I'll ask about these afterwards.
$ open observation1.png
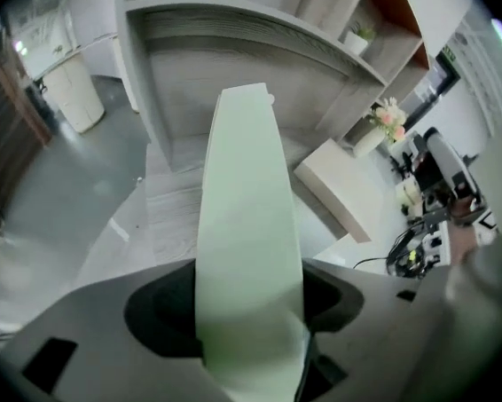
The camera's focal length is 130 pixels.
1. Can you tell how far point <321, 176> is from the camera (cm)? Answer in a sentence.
The camera sees point <321, 176> at a depth of 34.8 cm.
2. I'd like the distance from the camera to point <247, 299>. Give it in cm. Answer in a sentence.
From the lens, point <247, 299> is about 7.3 cm away.
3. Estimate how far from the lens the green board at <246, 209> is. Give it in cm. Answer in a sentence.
The camera depth at the green board at <246, 209> is 9.7 cm.
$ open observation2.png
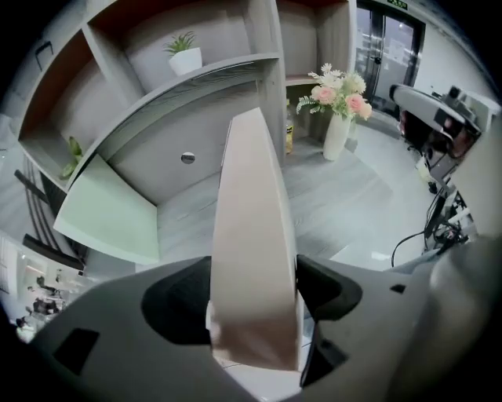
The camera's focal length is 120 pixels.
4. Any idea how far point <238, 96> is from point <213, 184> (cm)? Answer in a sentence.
Point <238, 96> and point <213, 184> sit about 31.7 cm from each other.
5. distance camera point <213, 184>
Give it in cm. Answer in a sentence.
Point <213, 184> sits 44.0 cm from the camera.
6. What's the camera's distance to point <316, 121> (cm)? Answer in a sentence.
The picture puts point <316, 121> at a depth of 42.1 cm.
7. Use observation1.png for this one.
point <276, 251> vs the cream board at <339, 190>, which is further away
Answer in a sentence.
As for point <276, 251> and the cream board at <339, 190>, the farther away is the cream board at <339, 190>.
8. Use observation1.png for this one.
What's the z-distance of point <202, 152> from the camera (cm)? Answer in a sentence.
The depth of point <202, 152> is 35.9 cm.
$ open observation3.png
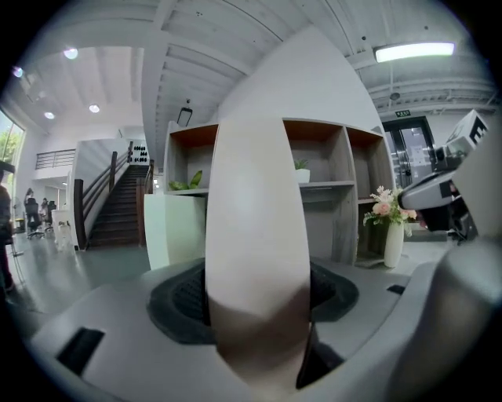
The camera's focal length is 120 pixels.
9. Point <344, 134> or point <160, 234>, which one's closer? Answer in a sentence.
Of point <160, 234> and point <344, 134>, the camera is closer to point <160, 234>.
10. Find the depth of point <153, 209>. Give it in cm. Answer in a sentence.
The estimated depth of point <153, 209> from the camera is 19.2 cm.
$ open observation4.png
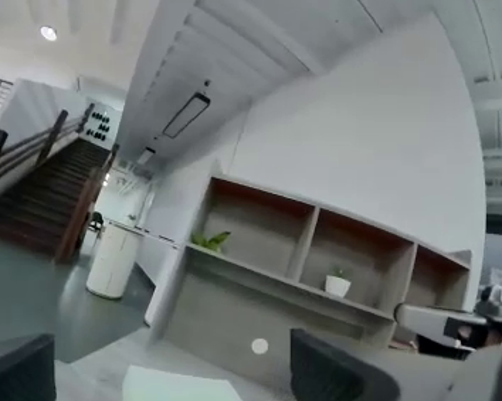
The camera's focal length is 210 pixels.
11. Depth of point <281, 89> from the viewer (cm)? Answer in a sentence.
The z-distance from the camera to point <281, 89> is 215.8 cm.
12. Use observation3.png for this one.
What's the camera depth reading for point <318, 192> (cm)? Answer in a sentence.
Point <318, 192> sits 43.3 cm from the camera.
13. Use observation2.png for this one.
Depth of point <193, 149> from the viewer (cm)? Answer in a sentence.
The camera depth at point <193, 149> is 35.7 cm.
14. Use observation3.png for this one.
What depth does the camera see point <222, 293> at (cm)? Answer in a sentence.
The camera sees point <222, 293> at a depth of 5.4 cm.
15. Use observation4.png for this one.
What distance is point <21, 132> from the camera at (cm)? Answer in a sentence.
By my estimate, point <21, 132> is 191.3 cm from the camera.
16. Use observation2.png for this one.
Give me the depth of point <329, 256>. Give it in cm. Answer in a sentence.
The range from the camera to point <329, 256> is 25.3 cm.
